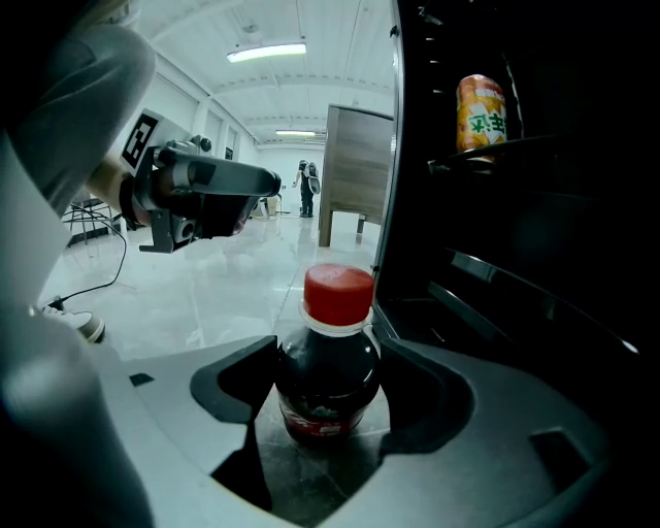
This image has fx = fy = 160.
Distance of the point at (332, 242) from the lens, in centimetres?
98.9 cm

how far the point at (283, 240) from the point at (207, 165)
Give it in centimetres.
85.9 cm

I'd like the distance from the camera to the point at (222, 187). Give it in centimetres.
11.8 cm

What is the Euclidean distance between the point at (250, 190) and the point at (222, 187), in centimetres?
2.6 cm

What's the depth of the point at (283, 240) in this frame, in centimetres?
94.3 cm

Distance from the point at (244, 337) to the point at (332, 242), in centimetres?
82.8 cm

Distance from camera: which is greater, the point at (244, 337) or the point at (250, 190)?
the point at (244, 337)

